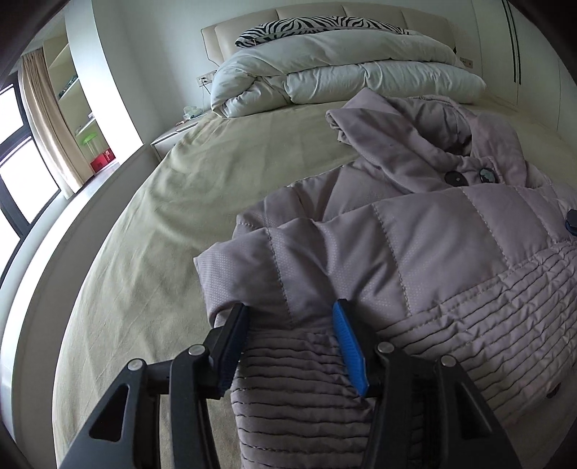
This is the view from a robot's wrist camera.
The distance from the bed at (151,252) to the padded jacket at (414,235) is 25.2 centimeters.
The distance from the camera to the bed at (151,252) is 21.8 centimeters.
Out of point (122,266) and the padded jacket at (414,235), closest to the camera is the padded jacket at (414,235).
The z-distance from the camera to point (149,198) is 32.1 centimeters.
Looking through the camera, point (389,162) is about 16.3 centimeters away.
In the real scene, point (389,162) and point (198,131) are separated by 69.0 centimeters, point to point.
